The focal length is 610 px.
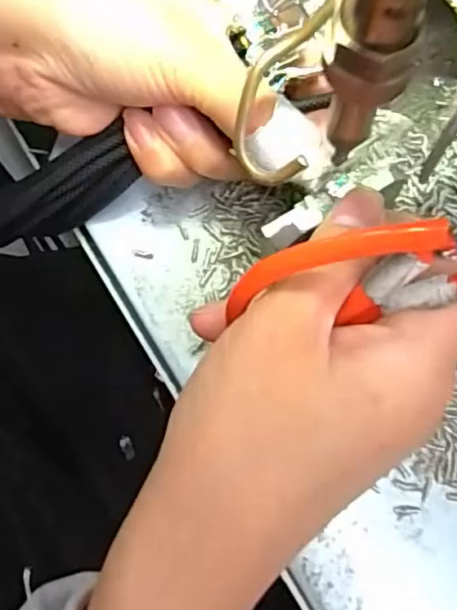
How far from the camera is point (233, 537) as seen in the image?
149mm

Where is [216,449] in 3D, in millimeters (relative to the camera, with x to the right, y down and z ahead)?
(-3, 34, 150)

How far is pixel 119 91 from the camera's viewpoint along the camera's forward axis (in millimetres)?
181

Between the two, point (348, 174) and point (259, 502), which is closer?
point (259, 502)

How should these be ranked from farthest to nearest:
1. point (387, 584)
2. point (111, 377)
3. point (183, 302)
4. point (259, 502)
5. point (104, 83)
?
point (111, 377) → point (183, 302) → point (387, 584) → point (104, 83) → point (259, 502)

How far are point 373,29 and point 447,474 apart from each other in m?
0.16

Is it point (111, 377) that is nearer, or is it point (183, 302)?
point (183, 302)

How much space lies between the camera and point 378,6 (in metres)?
0.10

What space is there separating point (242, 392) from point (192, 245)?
3.65 inches

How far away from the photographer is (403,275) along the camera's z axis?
15.0 cm

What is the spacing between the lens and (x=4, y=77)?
18.9cm

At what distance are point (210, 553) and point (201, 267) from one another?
10.7cm

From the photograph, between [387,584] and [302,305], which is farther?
[387,584]

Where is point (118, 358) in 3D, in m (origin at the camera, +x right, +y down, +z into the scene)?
(-0.070, 0.033, 0.400)

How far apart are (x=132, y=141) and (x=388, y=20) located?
113 millimetres

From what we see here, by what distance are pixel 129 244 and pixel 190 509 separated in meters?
0.11

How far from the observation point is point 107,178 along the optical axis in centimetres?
21.4

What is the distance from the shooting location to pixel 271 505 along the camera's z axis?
0.483 ft

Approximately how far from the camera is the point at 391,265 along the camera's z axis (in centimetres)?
15.1

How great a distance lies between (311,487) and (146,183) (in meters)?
0.14

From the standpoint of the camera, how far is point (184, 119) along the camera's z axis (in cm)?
18.9

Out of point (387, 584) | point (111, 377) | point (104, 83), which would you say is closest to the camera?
point (104, 83)

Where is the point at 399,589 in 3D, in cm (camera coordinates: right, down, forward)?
(5.5, 9.0, 20.2)
